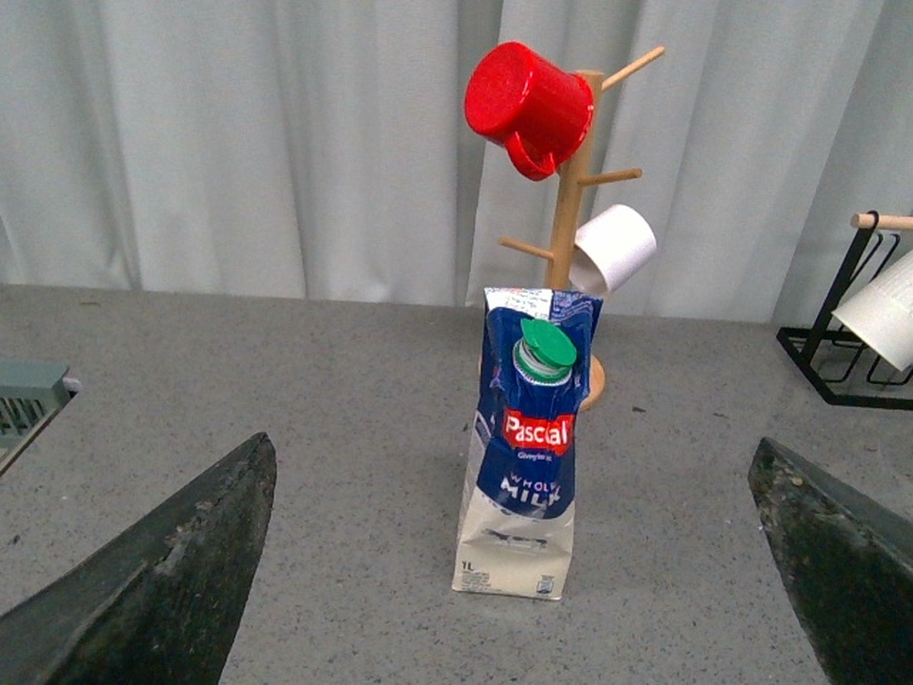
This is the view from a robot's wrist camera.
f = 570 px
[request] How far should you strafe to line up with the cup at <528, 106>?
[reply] Best guess: 3.9 cm to the right.
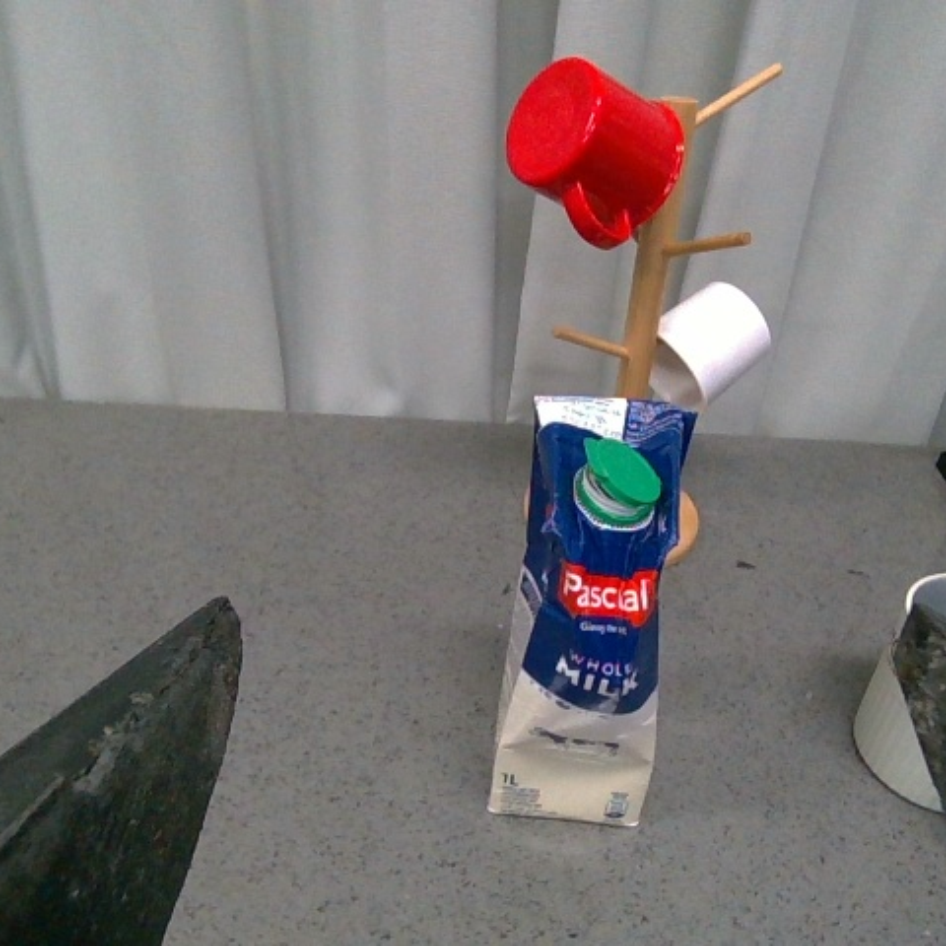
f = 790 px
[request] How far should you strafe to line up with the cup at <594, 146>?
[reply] Best guess: 4.1 cm to the right.
